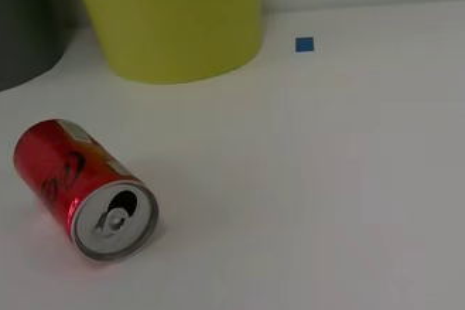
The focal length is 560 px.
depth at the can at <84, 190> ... 30.3 cm
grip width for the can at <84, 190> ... 4.7 cm
